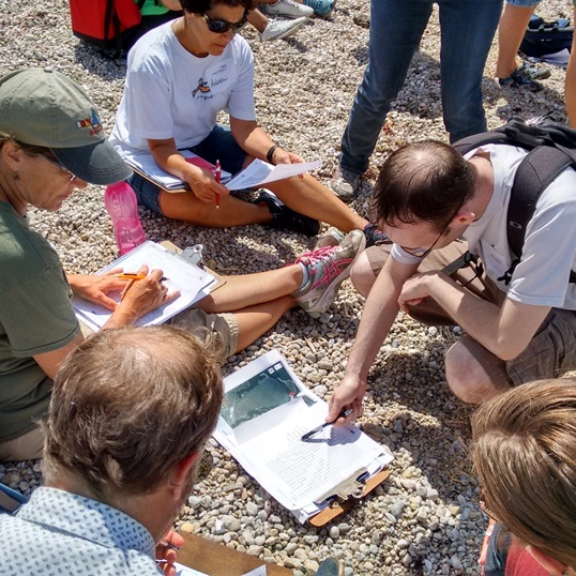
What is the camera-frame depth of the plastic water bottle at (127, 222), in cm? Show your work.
Edges: (115, 183), (133, 249)
Real span across the view ~ 34.2 cm
Apparent span = sqrt((133 - 115)**2 + (249 - 183)**2) = 68 px
Focal length ~ 740 px
Depth = focal length * real span / apparent span = 740 * 34.2 / 68 = 372.2 cm
